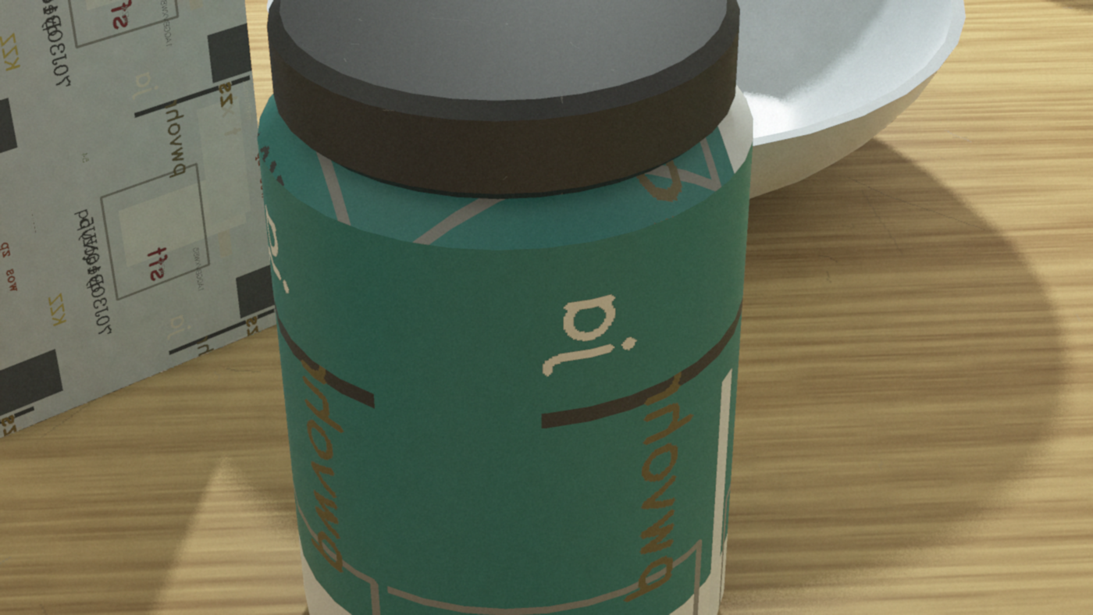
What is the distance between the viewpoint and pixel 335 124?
0.25 m

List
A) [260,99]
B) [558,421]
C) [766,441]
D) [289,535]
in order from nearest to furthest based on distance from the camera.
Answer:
[558,421] < [289,535] < [766,441] < [260,99]

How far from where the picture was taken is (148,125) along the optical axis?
14.20 inches

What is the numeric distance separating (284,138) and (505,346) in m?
0.04

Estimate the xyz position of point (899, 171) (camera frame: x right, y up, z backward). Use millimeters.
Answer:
(87, 34, -460)

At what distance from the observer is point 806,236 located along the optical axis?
1.426 ft

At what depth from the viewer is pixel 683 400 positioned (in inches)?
10.97

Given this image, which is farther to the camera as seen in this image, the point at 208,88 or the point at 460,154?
the point at 208,88

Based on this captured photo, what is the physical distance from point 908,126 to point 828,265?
72 mm

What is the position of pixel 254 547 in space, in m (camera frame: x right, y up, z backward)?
(-0.054, -0.045, -0.345)

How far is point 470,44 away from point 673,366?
2.20 inches

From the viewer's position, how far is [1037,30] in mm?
525

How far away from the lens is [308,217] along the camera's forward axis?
26.2cm

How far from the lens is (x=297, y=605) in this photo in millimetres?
332

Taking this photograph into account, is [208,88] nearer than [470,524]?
No

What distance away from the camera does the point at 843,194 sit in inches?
17.73

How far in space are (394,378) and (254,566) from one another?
0.09 metres
